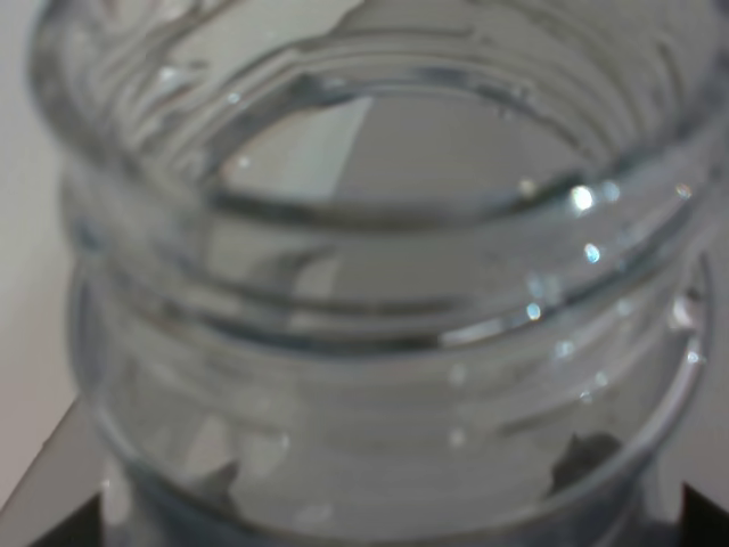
**Question:** Pixel (78,417) or pixel (2,260), which one's closer?
**Answer:** Pixel (2,260)

**Question:** quick check: pixel (3,259) or pixel (70,413) closer to cam?
**Answer:** Pixel (3,259)

**Question:** I'm wondering how far pixel (70,413) is from pixel (8,231). (in metres)
**Answer:** 0.116 m

**Question:** From the camera, how far is pixel (8,231), in metres?
**Answer:** 0.269 m

